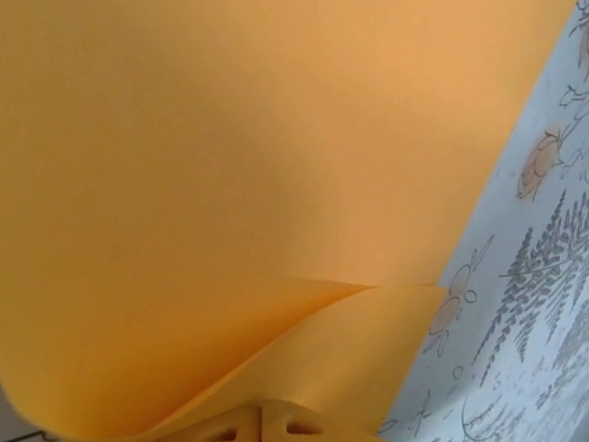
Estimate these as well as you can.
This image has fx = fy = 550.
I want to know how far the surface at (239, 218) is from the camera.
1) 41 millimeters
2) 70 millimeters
2)
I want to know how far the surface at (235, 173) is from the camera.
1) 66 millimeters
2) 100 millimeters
1)
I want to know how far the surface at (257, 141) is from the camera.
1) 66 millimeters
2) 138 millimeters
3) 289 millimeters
1)
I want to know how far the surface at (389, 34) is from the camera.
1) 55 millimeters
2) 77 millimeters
2)
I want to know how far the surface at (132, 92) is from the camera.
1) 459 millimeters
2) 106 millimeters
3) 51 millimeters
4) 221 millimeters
3)
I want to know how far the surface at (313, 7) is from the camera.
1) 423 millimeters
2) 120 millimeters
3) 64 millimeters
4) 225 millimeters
3)
